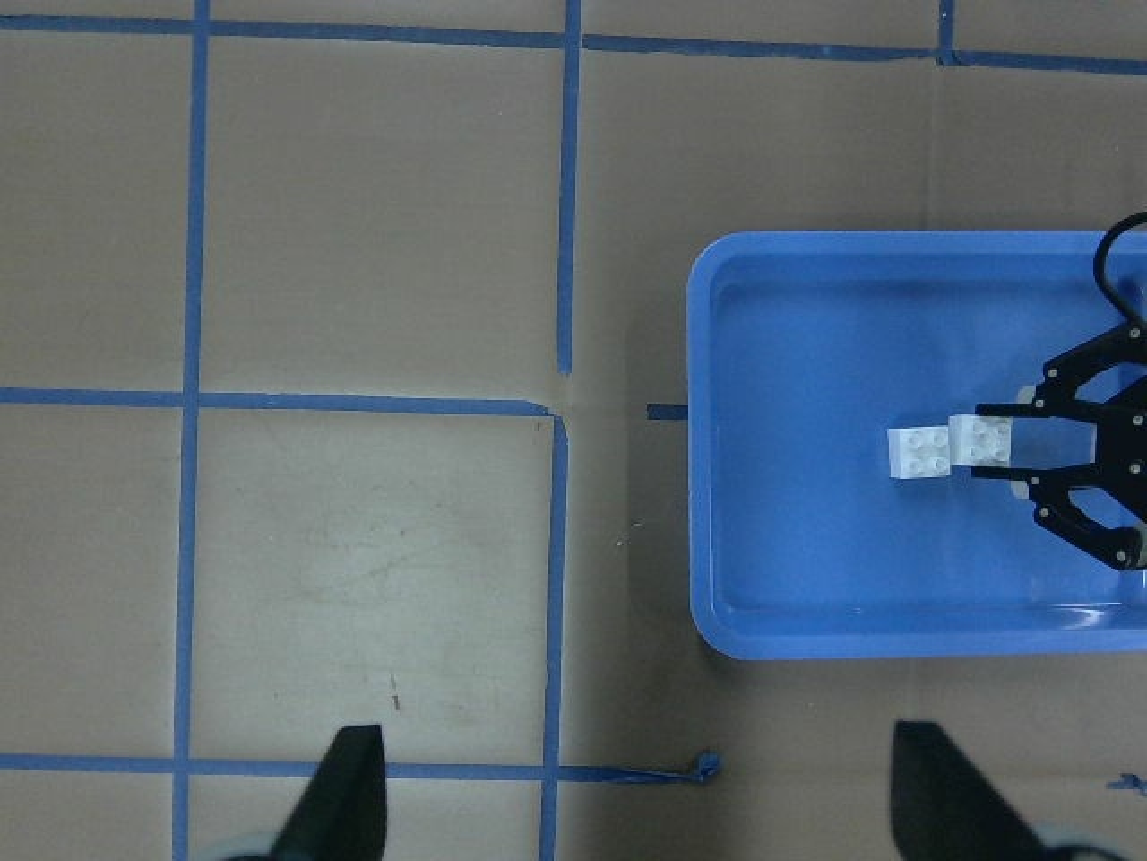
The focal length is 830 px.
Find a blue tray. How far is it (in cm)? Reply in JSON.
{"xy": [830, 339], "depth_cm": 55.0}
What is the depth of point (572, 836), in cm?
54.9
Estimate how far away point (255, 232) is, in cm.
54.3
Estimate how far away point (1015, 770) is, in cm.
55.5
